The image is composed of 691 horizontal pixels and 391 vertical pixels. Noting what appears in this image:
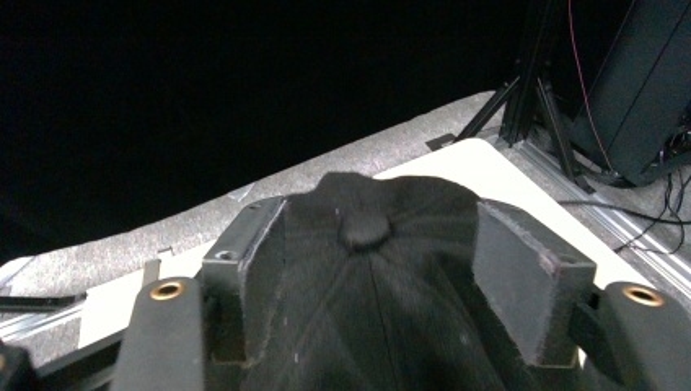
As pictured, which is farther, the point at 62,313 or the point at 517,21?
the point at 517,21

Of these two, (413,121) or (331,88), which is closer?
(331,88)

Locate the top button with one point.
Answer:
[364, 228]

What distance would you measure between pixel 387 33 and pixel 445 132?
22.28 inches

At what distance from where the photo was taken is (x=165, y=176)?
106.7cm

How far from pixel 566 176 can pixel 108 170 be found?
153.2cm

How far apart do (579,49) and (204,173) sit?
4.253ft

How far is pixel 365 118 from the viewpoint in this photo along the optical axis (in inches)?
50.03

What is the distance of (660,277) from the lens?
3.412 ft

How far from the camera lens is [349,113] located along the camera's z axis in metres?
1.204

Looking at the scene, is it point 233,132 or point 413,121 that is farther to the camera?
point 413,121

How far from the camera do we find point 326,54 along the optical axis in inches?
40.48

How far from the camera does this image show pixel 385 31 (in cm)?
105.4

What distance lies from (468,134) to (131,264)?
1.317m

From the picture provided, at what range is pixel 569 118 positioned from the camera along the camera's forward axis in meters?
1.316

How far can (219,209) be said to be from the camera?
134.5 cm

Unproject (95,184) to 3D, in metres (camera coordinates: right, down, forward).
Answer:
(-0.702, -0.029, 0.990)

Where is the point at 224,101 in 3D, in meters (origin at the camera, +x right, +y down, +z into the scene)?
(-0.339, -0.262, 0.991)
